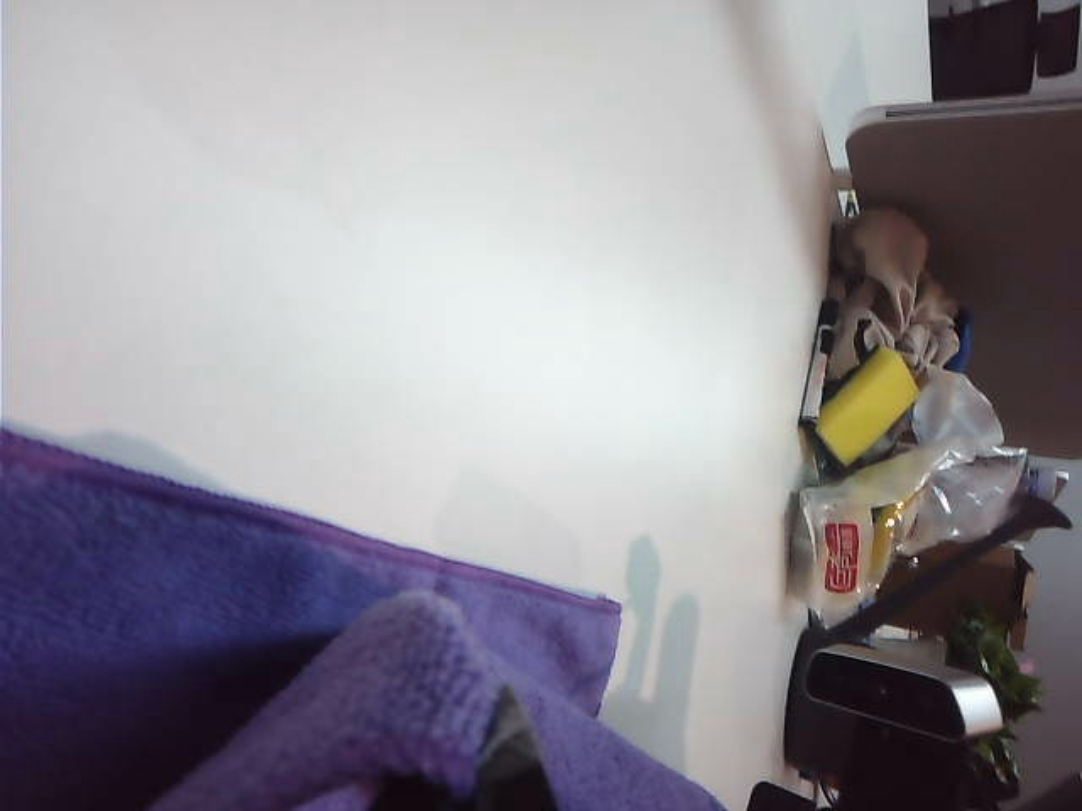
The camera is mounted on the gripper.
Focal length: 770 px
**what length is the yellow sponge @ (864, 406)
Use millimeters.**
109 mm

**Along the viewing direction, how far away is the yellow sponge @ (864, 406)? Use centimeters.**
74.4 cm

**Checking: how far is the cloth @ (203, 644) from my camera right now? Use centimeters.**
16.9 cm

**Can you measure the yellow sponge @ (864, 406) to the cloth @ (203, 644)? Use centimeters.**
68.9 cm

